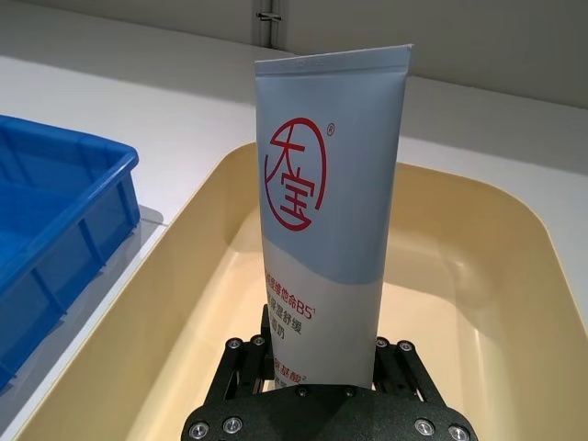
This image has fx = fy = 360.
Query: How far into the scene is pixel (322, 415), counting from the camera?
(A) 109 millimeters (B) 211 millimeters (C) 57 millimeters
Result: (A)
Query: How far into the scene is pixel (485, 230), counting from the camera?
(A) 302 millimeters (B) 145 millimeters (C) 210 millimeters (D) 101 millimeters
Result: (A)
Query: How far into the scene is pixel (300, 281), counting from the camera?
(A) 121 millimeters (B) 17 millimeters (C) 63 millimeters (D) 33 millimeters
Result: (A)
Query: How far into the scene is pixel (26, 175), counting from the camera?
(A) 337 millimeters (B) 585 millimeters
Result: (A)
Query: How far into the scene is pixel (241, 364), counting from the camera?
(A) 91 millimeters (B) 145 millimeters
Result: (B)
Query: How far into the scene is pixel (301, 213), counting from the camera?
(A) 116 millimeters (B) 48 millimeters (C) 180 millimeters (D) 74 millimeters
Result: (A)
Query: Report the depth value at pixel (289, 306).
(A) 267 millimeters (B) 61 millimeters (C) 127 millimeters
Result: (C)
